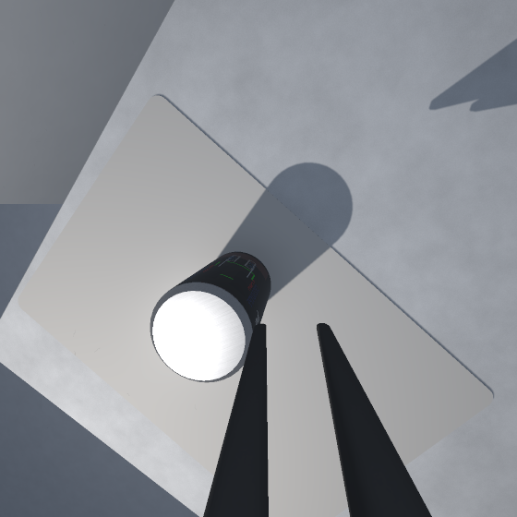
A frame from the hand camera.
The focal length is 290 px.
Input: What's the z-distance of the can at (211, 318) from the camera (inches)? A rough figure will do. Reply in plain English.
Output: The can at (211, 318) sits about 7in away.
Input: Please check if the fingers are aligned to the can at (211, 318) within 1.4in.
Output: No.
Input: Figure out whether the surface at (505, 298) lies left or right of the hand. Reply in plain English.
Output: The surface at (505, 298)? right.
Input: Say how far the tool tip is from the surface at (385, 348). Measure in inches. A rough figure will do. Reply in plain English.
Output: About 8in straight-line.
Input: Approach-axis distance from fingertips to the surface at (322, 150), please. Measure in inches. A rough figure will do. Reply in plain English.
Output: Still 7in.
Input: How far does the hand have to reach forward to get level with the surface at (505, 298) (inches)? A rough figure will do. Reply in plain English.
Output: Still 5in.
